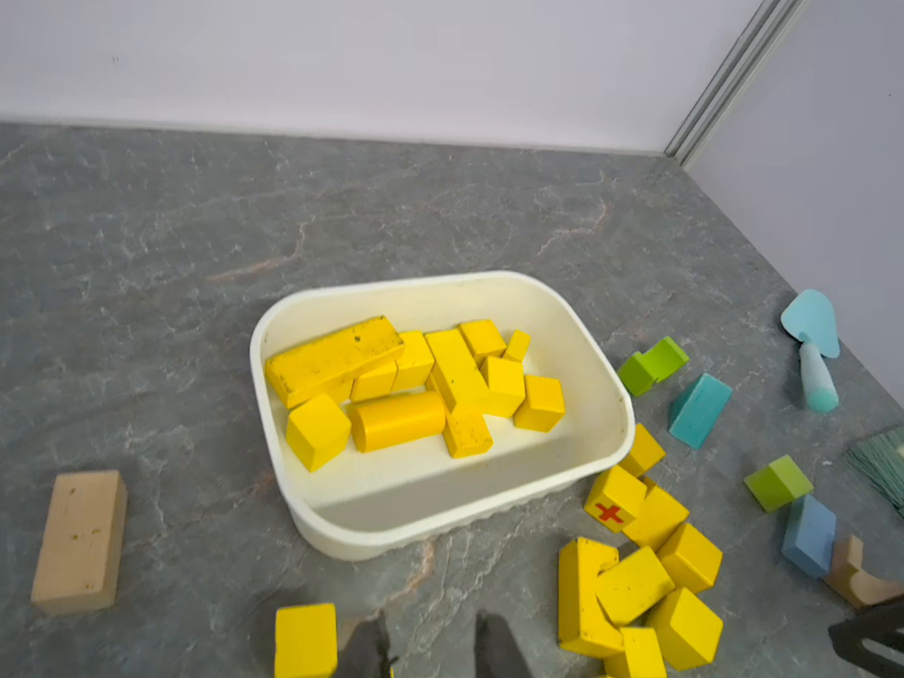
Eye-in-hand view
Input: If the yellow cylinder seen at (397, 420) tows the yellow cube seen at (686, 625) behind it, which way is the pair heading in the image, right or left?
Output: left
Input: Treated as a south-up map, would the yellow cube seen at (686, 625) lie to the north of the blue block seen at (696, 407)?
Output: yes
Input: In the camera view, which side of the yellow cube seen at (686, 625), right or left, faces away from the gripper?
Output: right
Input: Would turning the camera right swing it toward or away from the blue block seen at (696, 407)?
Output: toward
